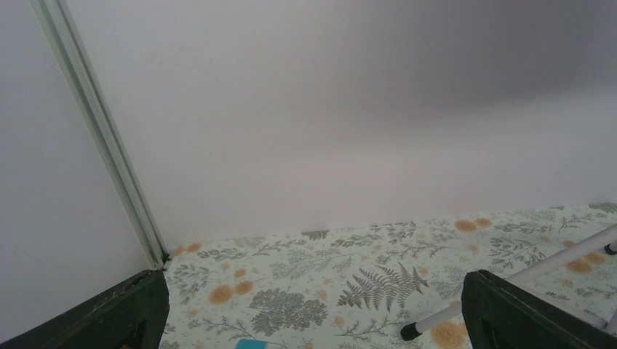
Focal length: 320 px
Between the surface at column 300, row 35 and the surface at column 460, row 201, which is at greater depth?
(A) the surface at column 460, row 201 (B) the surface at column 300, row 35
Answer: (A) the surface at column 460, row 201
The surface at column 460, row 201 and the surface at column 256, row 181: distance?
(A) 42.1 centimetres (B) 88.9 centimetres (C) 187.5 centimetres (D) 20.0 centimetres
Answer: (A) 42.1 centimetres
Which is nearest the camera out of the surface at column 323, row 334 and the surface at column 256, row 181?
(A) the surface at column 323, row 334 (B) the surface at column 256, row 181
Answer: (A) the surface at column 323, row 334
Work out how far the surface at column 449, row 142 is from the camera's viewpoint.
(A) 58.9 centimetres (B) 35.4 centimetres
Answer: (A) 58.9 centimetres
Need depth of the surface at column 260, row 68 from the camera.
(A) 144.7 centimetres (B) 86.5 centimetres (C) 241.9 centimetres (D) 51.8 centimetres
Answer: (D) 51.8 centimetres
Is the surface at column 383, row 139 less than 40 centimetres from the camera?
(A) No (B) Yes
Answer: (A) No
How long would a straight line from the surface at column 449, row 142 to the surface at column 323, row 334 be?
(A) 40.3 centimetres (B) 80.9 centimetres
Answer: (A) 40.3 centimetres
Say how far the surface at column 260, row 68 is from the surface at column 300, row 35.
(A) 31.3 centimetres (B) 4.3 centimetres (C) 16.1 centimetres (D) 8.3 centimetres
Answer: (D) 8.3 centimetres
